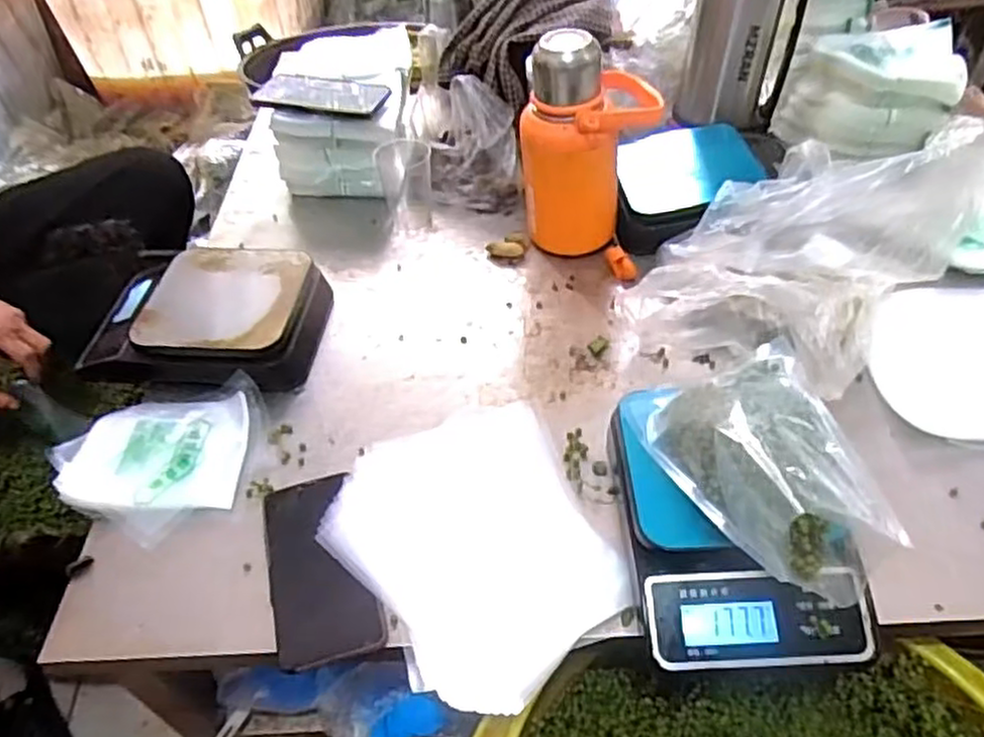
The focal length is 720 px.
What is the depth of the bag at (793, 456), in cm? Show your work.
Opposite edges: (705, 378), (849, 606)
Actual size: about 18.1 cm
Size in the image = sqrt((849 - 705)^2 + (606 - 378)^2) = 270 px
Depth = focal length * actual size / size in the image = 720 * 18.1 / 270 = 48.3 cm
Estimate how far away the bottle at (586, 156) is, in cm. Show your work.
Opposite edges: (587, 31), (547, 254)
Actual size: about 23.4 cm
Size in the image = sqrt((587 - 547)^2 + (254 - 31)^2) = 227 px
Depth = focal length * actual size / size in the image = 720 * 23.4 / 227 = 74.2 cm
